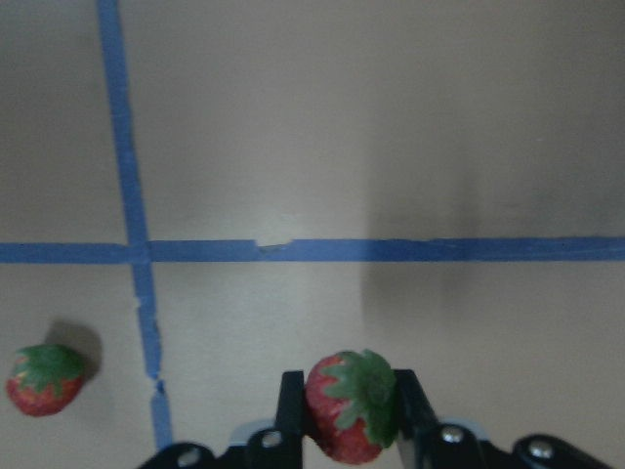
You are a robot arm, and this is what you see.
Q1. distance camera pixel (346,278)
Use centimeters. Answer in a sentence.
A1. It's 19.7 centimeters away.

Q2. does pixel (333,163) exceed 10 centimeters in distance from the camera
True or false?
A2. True.

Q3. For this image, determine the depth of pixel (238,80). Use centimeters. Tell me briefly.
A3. Around 18.6 centimeters.

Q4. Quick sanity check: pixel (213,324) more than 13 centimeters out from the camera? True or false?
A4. True.

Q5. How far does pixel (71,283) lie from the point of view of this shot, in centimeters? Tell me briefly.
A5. Somewhere near 21.3 centimeters.

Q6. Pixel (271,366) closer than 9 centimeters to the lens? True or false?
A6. False.

